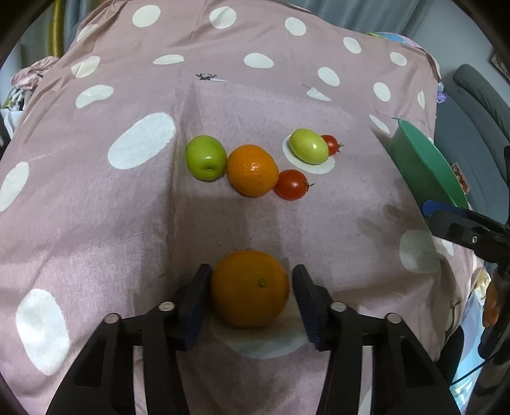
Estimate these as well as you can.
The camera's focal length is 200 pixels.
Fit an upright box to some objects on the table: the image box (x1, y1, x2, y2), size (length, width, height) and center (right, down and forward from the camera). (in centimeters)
1. green apple: [186, 135, 227, 181], [3.5, 3.1, 2.4], [-4.2, -4.0, 15.9] cm

